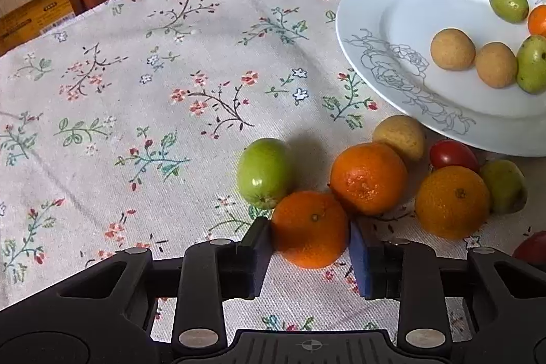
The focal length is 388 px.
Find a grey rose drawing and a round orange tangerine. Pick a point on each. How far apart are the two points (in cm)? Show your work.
Grey rose drawing: at (468, 111), depth ≈ 21.0 cm
Round orange tangerine: at (310, 228), depth ≈ 14.1 cm
Gap across the image ≈ 10.2 cm
Depth gap = 21.0 - 14.1 = 6.9 cm
Straight-line distance = sqrt(gap across the image^2 + depth gap^2) = sqrt(10.2^2 + 6.9^2) = 12.3 cm
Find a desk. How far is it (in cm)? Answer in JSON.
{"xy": [105, 96], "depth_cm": 23.1}
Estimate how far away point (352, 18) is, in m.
0.257
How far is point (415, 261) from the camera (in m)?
0.093
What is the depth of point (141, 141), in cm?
20.7
